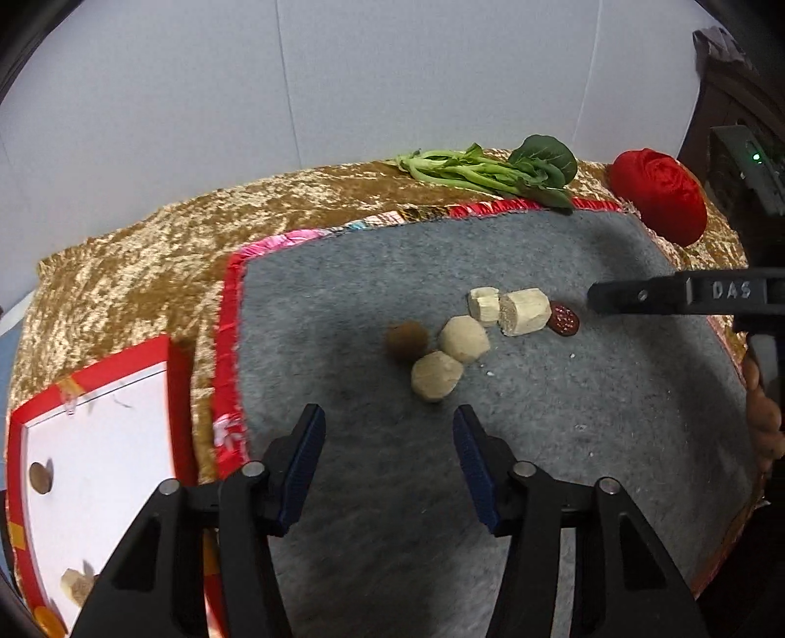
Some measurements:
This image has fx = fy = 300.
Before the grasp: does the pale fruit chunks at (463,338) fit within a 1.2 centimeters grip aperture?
no
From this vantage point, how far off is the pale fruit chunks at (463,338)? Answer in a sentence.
I'd estimate 15.9 centimeters.
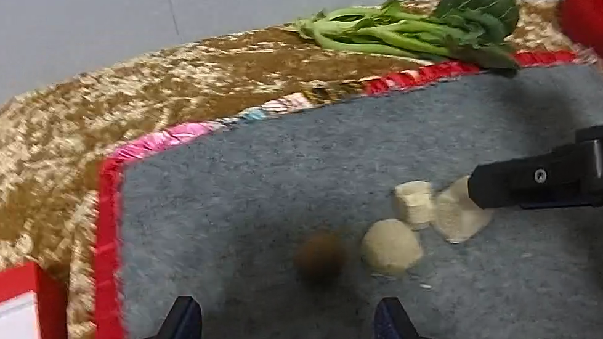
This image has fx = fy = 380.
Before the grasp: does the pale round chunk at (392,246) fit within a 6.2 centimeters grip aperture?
yes
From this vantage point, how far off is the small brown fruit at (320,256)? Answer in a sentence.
I'd estimate 16.0 centimeters.
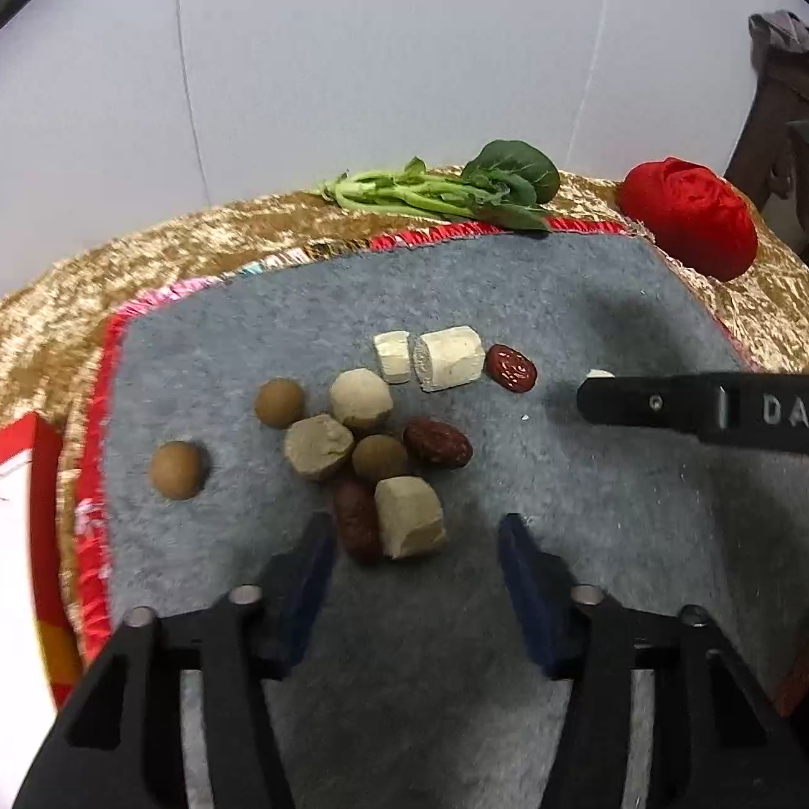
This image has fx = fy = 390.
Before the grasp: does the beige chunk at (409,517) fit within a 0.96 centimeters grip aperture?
no
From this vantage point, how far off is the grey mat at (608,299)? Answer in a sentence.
I'd estimate 22.7 centimeters.
